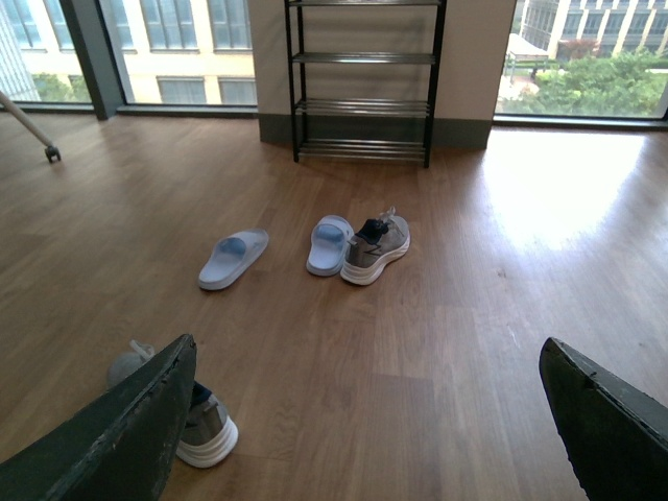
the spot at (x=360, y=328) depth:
83 cm
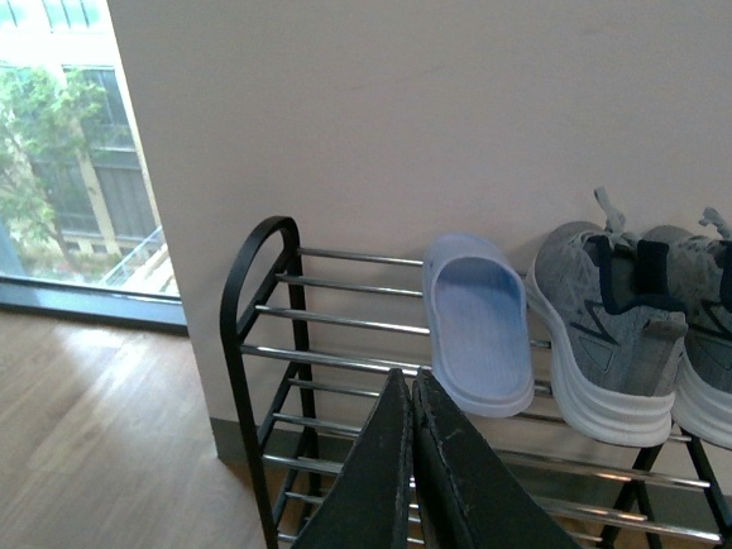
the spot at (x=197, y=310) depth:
71 cm
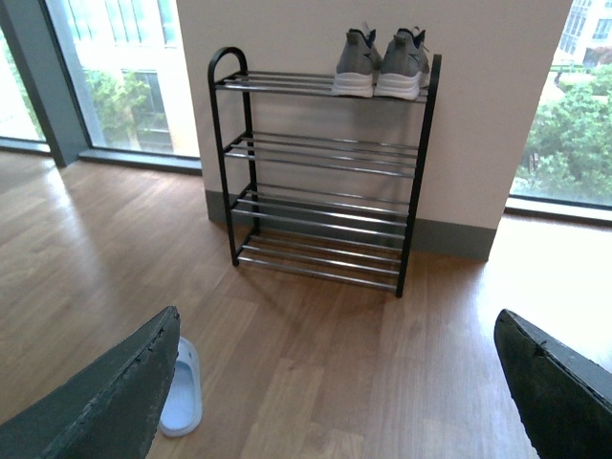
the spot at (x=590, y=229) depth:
124 cm
